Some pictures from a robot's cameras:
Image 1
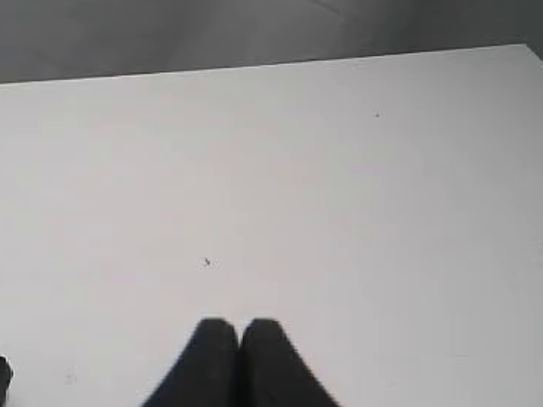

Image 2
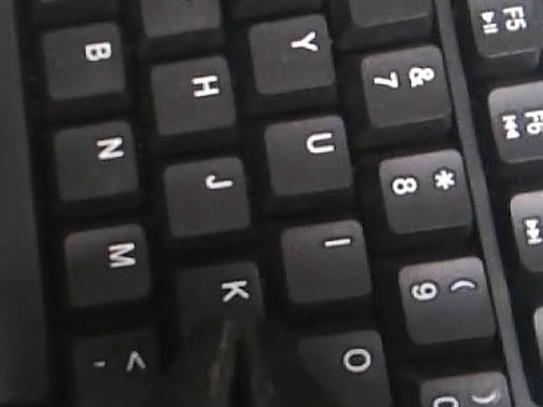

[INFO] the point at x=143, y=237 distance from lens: 13.1 centimetres.
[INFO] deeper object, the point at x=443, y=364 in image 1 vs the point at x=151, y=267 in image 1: The point at x=151, y=267 in image 1.
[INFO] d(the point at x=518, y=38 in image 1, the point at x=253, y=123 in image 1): 43.7 centimetres.
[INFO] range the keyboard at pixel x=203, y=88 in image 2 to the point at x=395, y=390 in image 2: 6.4 centimetres.
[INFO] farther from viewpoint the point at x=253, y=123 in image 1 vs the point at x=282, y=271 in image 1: The point at x=253, y=123 in image 1.
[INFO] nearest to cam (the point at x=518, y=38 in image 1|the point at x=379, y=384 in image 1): The point at x=379, y=384 in image 1.
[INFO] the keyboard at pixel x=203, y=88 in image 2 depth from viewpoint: 13.5 centimetres.
